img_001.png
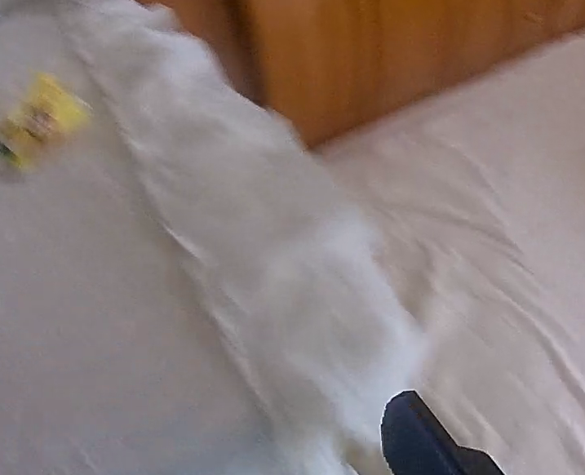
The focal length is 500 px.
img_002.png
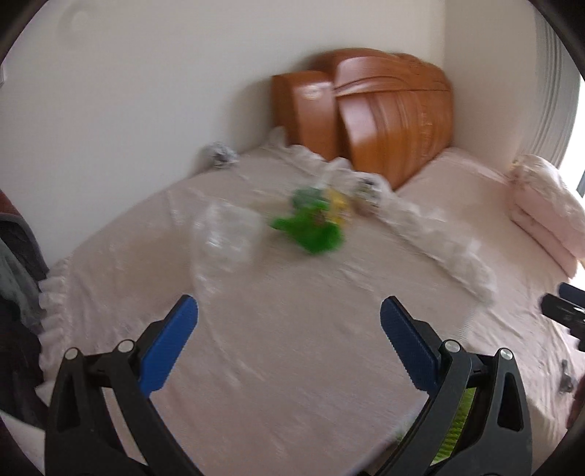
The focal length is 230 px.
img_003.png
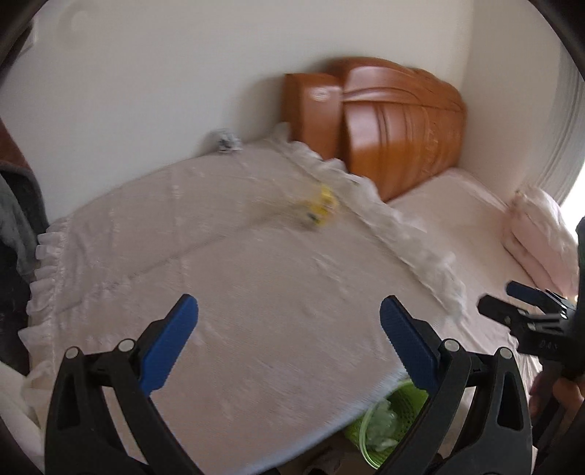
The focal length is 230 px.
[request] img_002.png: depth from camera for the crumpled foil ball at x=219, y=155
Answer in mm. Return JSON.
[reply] {"answer_mm": 478}
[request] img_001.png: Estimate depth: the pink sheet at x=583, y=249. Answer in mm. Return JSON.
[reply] {"answer_mm": 639}
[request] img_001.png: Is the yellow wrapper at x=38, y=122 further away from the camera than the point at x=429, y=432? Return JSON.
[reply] {"answer": true}
